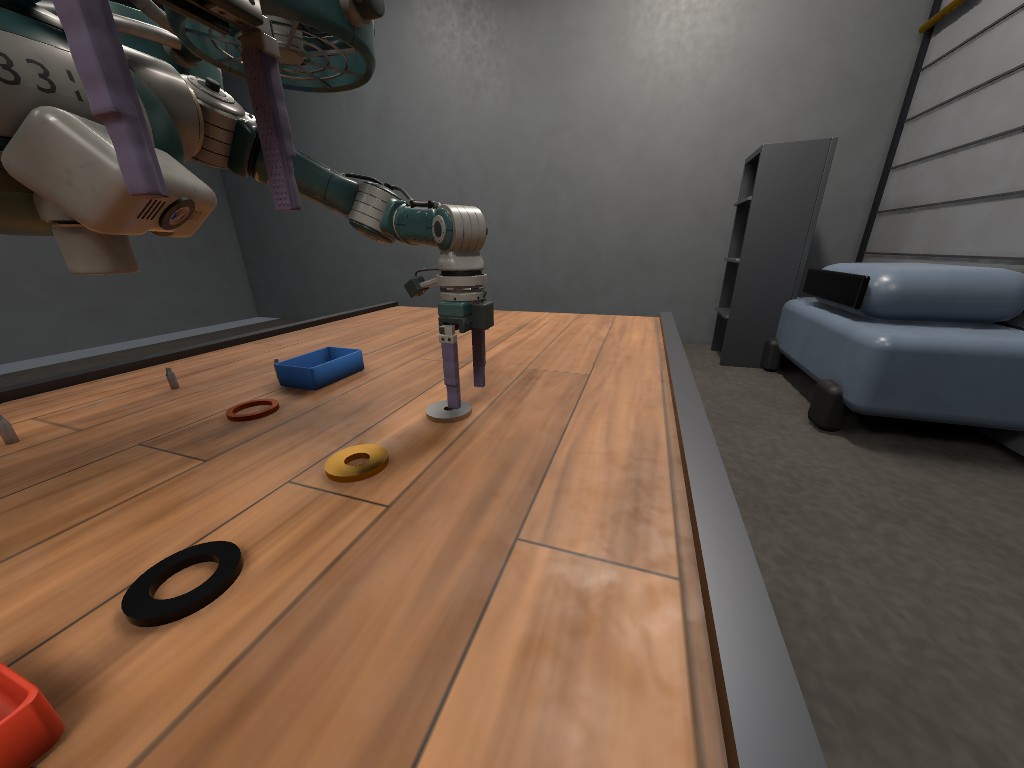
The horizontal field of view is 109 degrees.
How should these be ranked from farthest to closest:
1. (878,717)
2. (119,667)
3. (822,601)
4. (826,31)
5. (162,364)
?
1. (826,31)
2. (822,601)
3. (878,717)
4. (162,364)
5. (119,667)

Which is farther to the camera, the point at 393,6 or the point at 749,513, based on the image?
the point at 393,6

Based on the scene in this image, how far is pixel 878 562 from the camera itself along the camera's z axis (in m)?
1.344

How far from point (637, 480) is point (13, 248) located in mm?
6797

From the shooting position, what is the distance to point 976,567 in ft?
4.320

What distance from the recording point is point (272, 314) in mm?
6428

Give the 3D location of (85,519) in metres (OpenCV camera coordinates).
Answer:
(-0.401, 0.127, 0.342)

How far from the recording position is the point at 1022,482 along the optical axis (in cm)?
177.1

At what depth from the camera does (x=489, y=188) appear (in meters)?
4.489

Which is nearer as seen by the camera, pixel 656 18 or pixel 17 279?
pixel 656 18

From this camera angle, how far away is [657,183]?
12.795ft

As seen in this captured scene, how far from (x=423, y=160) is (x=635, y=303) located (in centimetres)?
323.6

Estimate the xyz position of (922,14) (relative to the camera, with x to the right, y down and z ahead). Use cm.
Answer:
(330.8, -297.8, 292.8)

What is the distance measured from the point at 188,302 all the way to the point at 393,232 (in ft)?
22.743

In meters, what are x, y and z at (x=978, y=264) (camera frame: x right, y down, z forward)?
(2.914, -0.746, 2.269)

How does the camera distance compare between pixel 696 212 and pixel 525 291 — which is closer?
pixel 696 212

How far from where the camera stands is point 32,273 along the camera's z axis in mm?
4098

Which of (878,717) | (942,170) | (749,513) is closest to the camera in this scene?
(878,717)

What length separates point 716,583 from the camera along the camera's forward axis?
0.246 metres

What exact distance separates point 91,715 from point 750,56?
508.5 cm

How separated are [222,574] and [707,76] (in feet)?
16.134

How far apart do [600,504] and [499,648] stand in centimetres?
16.2

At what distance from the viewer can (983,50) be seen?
7.879 feet
